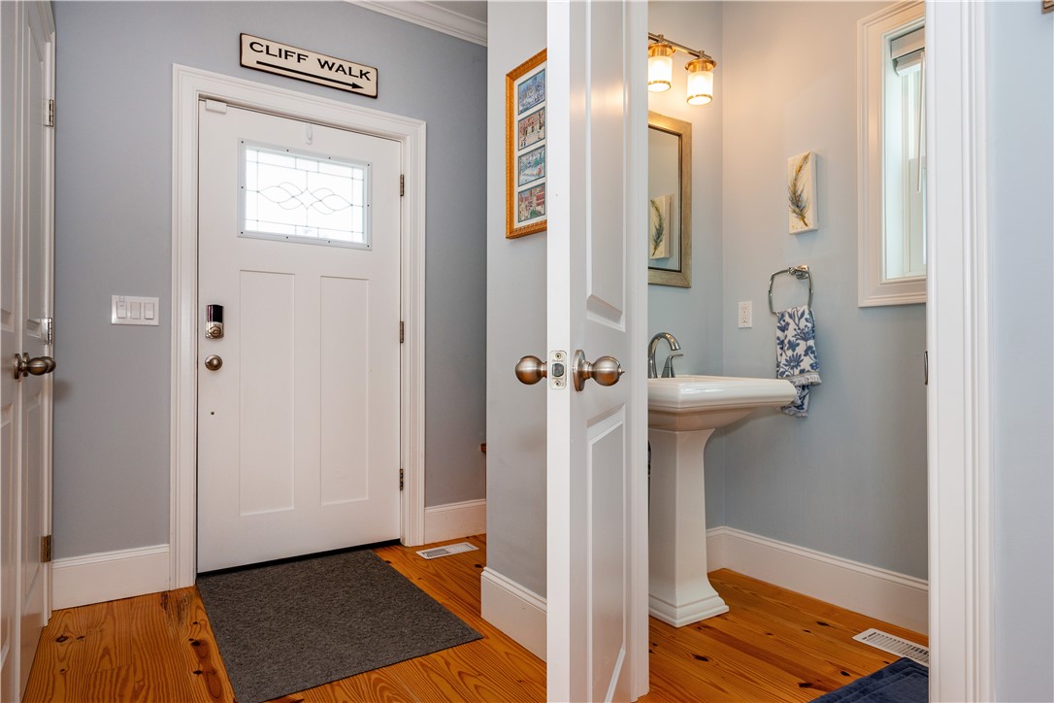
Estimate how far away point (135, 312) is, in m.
2.363
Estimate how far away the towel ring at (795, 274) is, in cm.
239.0
